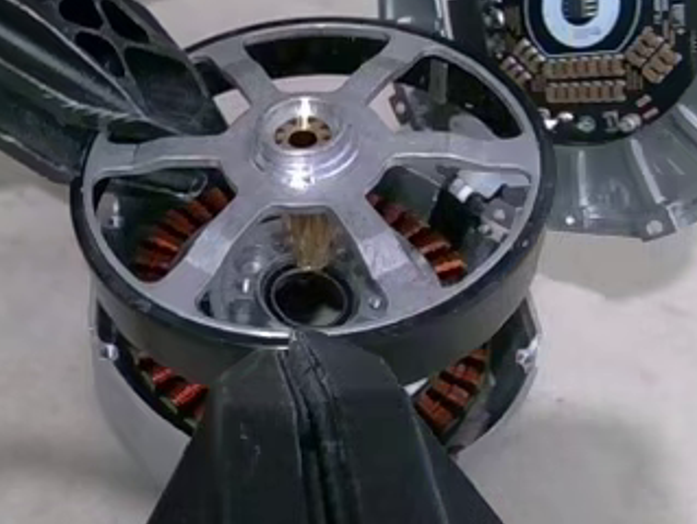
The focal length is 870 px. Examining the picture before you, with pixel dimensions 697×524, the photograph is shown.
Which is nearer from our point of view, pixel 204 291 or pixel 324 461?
pixel 324 461

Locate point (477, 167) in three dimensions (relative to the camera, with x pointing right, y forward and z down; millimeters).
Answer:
(18, 130, -14)

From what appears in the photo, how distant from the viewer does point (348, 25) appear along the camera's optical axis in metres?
0.161

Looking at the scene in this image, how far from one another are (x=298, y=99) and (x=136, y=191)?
0.100ft

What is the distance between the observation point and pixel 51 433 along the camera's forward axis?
180 millimetres

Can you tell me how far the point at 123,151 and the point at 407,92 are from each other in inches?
2.03

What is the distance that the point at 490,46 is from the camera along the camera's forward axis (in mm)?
172

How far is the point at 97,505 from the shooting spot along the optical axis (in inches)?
6.75

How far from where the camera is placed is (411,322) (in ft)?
0.383

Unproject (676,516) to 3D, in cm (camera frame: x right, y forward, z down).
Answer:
(6.8, 19.0, 5.4)

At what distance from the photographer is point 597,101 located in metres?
0.166

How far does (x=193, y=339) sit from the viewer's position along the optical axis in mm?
113

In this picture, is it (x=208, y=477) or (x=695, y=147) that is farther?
(x=695, y=147)

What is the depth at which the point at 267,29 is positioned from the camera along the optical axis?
161mm

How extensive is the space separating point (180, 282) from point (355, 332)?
2.8 cm

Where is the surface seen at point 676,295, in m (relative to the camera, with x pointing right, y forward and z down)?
(0.081, 0.230, 0.009)

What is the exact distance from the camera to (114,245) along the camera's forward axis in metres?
0.132

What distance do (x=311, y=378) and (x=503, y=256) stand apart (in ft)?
0.168

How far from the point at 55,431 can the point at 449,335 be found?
10.1 centimetres

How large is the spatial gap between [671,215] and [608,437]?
5.9cm

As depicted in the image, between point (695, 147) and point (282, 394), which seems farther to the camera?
point (695, 147)
